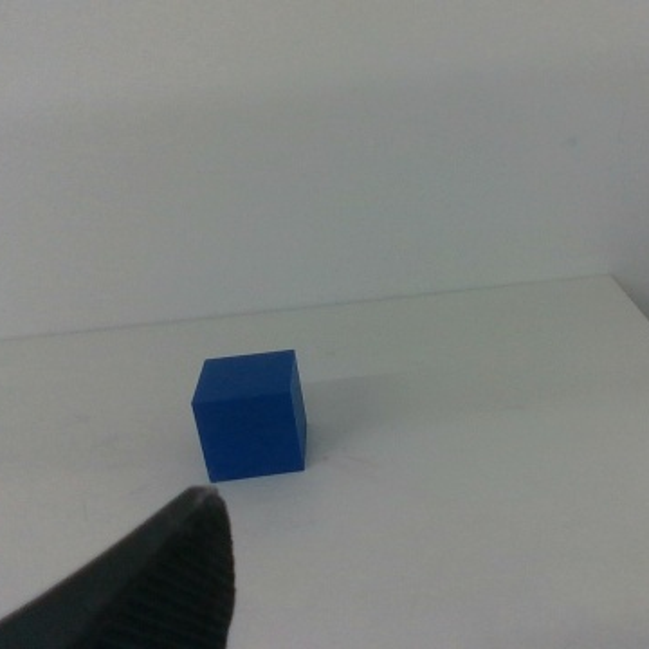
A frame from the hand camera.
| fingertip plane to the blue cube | 288 millimeters |
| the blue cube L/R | Left |
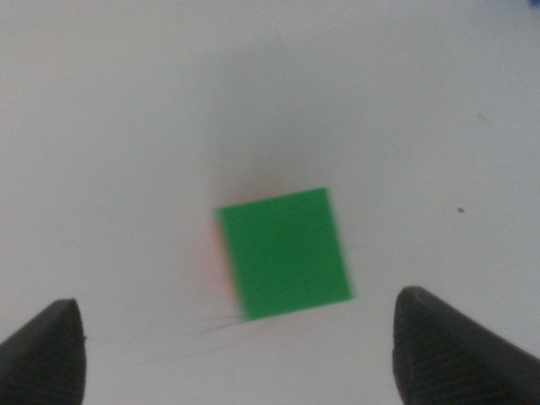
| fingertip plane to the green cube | 79 millimeters |
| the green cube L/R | Right |
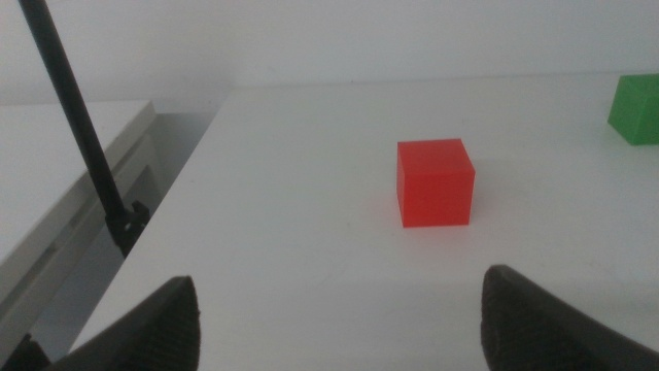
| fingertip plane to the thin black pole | 322 millimeters |
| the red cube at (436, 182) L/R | Right |
